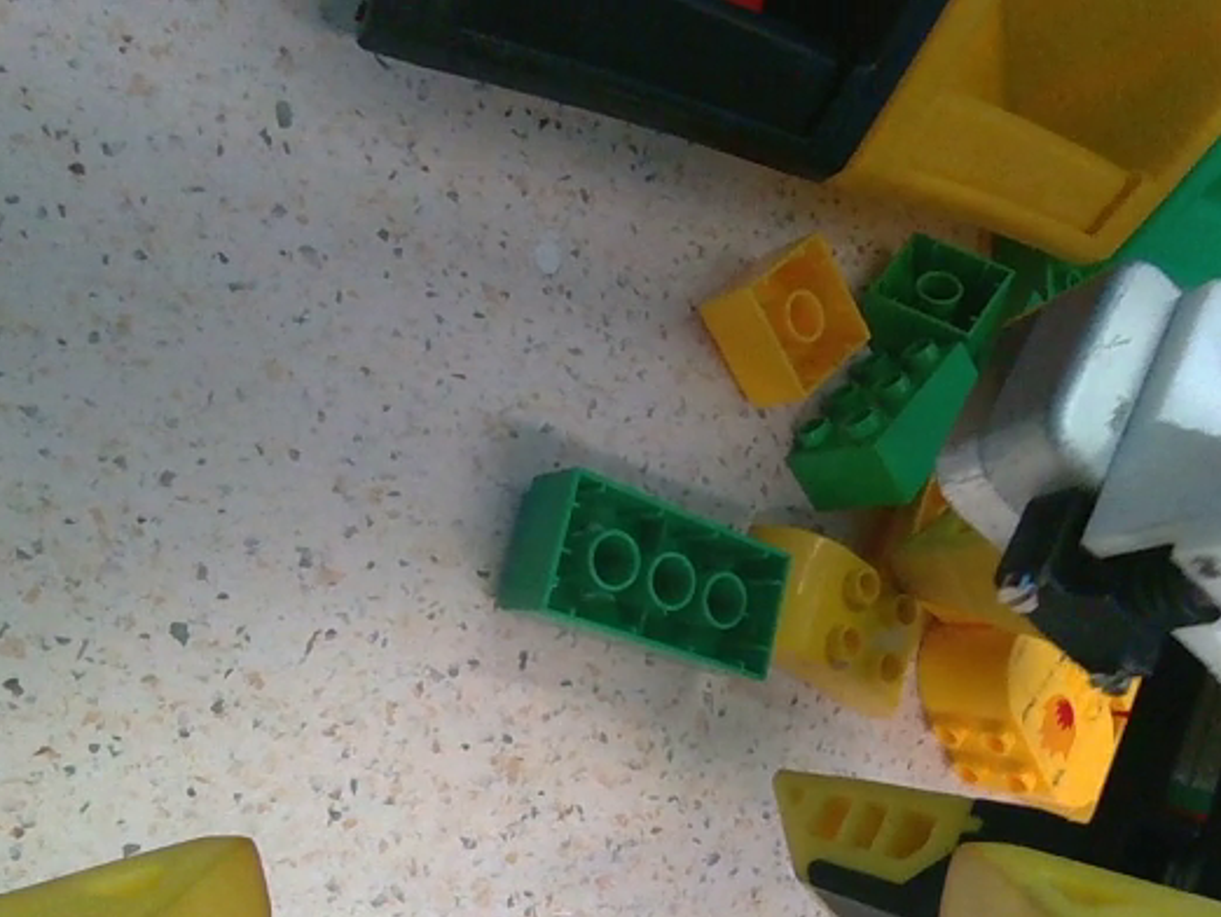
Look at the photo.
Operator: Moving the green container at (x=1215, y=223) which way, left or right, would make it more off-centre in the picture?
Robot: right
Operator: Calling sorted(objects, key=lambda o: o.y) on pixel coordinates with y pointing down, which is first, the green brick at (x=606, y=557) or the yellow lego at (x=789, y=323)?
Robot: the yellow lego
